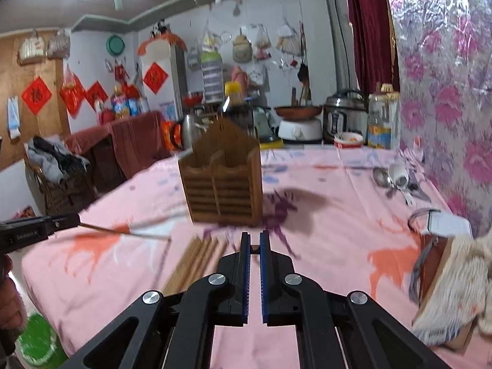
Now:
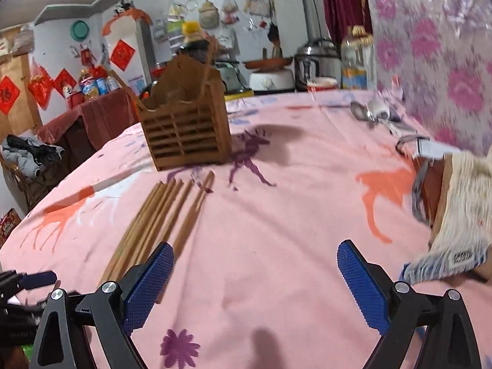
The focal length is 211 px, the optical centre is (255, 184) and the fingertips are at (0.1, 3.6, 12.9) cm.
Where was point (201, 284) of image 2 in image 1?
[234, 337]
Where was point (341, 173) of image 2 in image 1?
[356, 249]
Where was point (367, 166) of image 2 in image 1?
[379, 243]
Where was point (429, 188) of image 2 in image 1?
[427, 268]
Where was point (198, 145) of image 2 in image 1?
[234, 209]
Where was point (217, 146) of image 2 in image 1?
[251, 212]
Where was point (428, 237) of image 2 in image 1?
[414, 315]
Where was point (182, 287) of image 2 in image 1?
[220, 338]
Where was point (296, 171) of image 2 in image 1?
[318, 244]
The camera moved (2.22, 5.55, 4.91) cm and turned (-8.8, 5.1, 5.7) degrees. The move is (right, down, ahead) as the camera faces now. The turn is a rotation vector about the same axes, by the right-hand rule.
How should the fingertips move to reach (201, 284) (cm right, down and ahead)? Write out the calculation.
In image 1: (234, 337)
Lens distortion: too large to triangulate
Estimated depth ~ 16.1 cm
Right of the camera ~ -4.6 cm
Down from the camera ~ 8.5 cm
From the fingertips = (right, down, depth) - fingertips = (-4.6, 8.5, 16.1) - (0.1, 3.6, 12.9) = (-4.7, 4.9, 3.2) cm
Between the fingers? no
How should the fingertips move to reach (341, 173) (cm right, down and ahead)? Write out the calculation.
In image 1: (356, 249)
Lens distortion: too large to triangulate
Estimated depth ~ 26.4 cm
Right of the camera ~ 11.4 cm
Down from the camera ~ -1.5 cm
From the fingertips = (right, down, depth) - fingertips = (11.4, -1.5, 26.4) - (0.1, 3.6, 12.9) = (11.3, -5.1, 13.5) cm
Between the fingers? no
